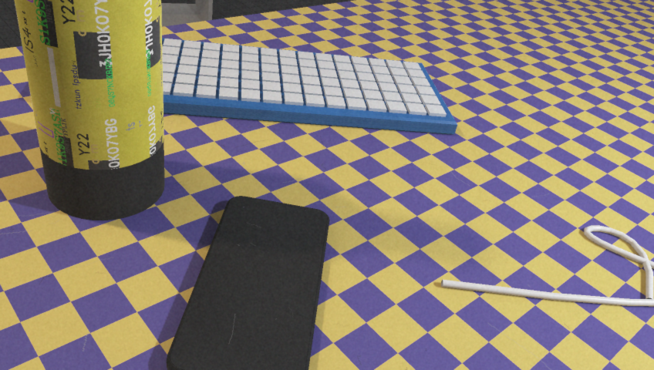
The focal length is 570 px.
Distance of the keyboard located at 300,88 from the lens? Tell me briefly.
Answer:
Looks like 52.1 cm.
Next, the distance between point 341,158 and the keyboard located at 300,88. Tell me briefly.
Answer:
approx 9.3 cm
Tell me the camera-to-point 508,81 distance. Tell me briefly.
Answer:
Looks like 65.2 cm.
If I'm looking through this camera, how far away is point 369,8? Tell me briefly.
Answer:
78.8 cm.
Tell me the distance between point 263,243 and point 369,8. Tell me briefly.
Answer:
~52.3 cm
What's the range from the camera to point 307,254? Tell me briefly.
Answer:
Estimated at 35.6 cm.
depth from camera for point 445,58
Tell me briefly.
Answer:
Maybe 67.8 cm.
